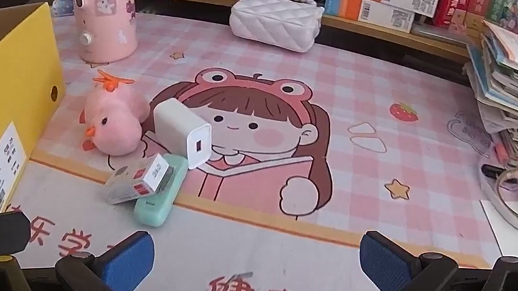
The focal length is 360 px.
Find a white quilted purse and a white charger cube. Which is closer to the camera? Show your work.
White quilted purse: at (275, 20), depth ≈ 46.9 cm
White charger cube: at (182, 132), depth ≈ 29.0 cm
Depths: 29.0 < 46.9
Closer: white charger cube
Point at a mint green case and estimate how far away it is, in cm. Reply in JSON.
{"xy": [161, 194], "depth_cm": 26.2}
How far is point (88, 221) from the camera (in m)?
0.258
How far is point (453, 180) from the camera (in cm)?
33.1
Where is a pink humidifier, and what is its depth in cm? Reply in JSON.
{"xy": [106, 1], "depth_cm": 38.9}
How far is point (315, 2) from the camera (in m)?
0.576
